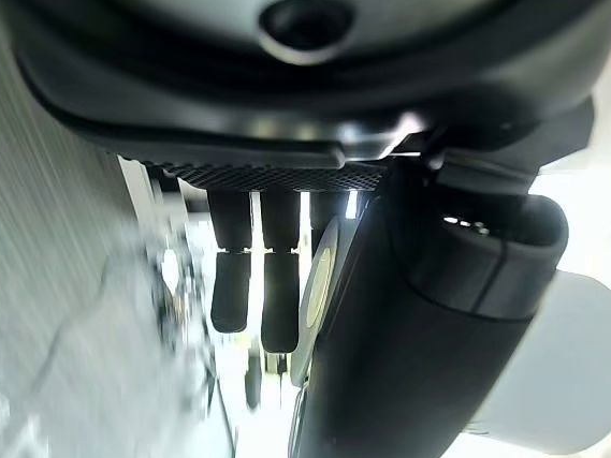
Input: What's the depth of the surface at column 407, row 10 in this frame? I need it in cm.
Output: Roughly 4.6cm.
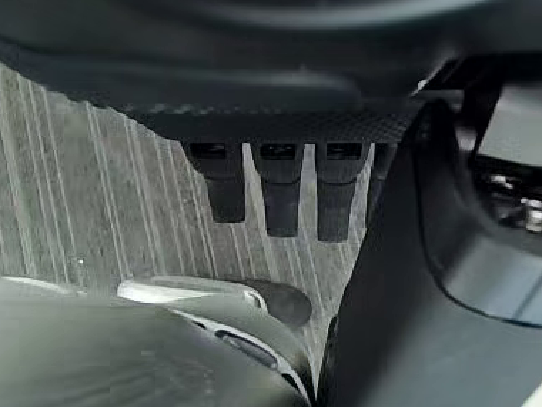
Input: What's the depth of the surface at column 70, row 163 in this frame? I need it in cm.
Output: Roughly 62.7cm.
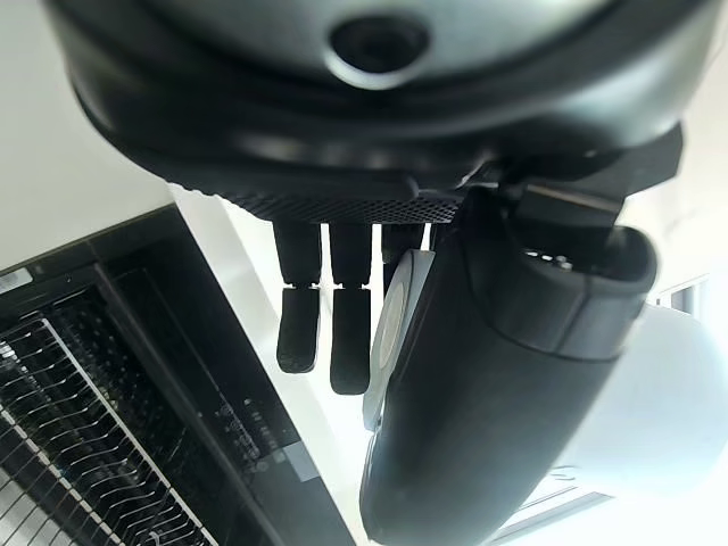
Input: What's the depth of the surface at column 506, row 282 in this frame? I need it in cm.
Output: Roughly 5.7cm.
